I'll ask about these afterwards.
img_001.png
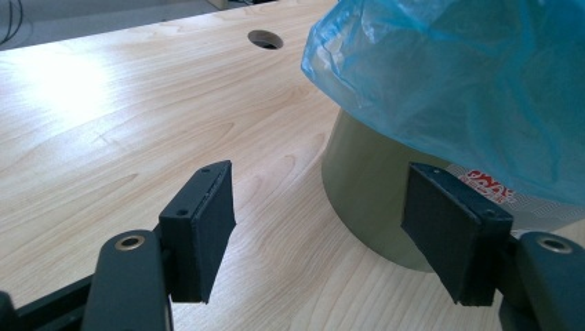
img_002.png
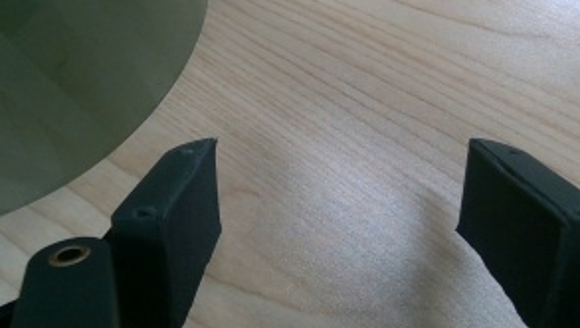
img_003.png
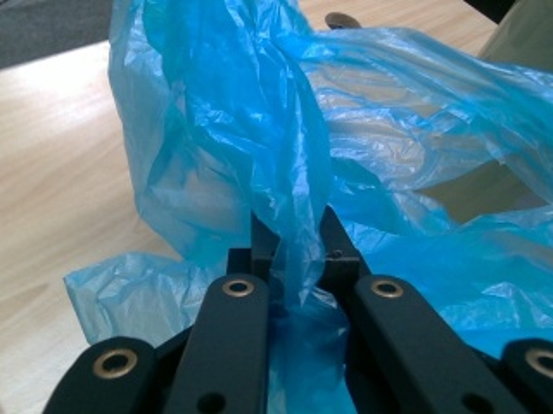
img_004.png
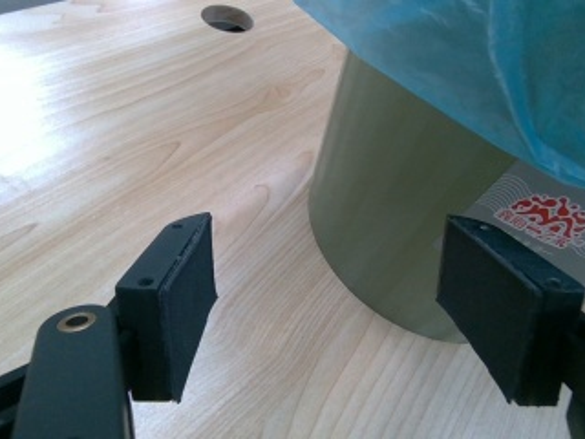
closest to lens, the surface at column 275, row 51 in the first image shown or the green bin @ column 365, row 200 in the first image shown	The green bin @ column 365, row 200 in the first image shown
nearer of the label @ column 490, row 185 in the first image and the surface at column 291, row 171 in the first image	The label @ column 490, row 185 in the first image
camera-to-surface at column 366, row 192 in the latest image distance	18.2 centimetres
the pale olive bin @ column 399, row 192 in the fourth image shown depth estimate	16.7 centimetres
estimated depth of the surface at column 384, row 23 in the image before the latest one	49.9 centimetres
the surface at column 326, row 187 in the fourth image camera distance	21.4 centimetres
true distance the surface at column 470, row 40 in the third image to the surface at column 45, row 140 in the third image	54.5 centimetres
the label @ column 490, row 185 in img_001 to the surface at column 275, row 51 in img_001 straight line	31.0 centimetres
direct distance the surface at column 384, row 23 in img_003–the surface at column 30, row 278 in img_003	49.5 centimetres
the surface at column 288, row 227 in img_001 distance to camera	23.0 centimetres
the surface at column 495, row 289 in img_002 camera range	11.1 centimetres
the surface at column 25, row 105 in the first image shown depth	23.9 centimetres
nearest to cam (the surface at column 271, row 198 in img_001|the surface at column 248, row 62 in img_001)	The surface at column 271, row 198 in img_001
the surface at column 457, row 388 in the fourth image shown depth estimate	20.6 centimetres
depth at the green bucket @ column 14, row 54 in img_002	8.2 centimetres
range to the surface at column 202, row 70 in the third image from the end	13.8 centimetres
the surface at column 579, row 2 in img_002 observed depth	14.0 centimetres
